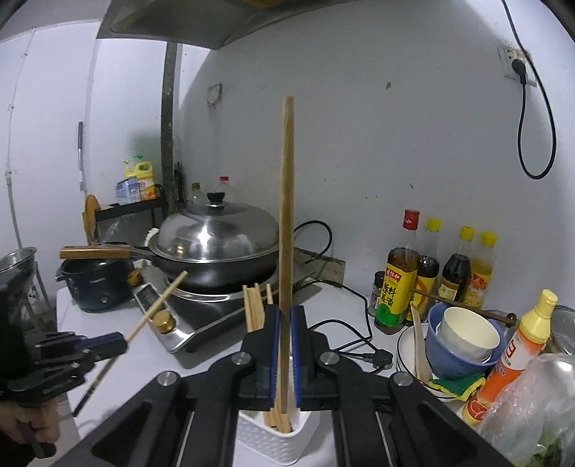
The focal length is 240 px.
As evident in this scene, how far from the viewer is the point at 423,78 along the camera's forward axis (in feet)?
1.268

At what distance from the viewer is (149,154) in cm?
107.0

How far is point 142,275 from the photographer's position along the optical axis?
530mm

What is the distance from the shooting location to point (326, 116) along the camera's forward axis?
57.5 centimetres

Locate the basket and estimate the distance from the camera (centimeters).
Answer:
(276, 441), 17.4 centimeters

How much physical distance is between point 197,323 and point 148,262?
1.290 ft

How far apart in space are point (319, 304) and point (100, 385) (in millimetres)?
528

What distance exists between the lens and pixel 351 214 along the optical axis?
0.599 m

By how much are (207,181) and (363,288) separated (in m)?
0.766

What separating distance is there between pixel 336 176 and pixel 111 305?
691 mm

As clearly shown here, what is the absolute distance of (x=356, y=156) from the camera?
55.2 centimetres

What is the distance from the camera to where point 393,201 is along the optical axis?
0.517 metres

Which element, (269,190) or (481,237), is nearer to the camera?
(481,237)

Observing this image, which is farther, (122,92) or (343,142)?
(122,92)

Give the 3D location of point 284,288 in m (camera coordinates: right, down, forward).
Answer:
(-0.001, 0.028, 0.119)

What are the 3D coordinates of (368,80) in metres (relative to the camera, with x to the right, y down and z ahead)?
(0.197, -0.376, 0.473)

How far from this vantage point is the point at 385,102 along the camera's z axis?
0.466m

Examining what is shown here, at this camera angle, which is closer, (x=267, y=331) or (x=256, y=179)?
(x=267, y=331)
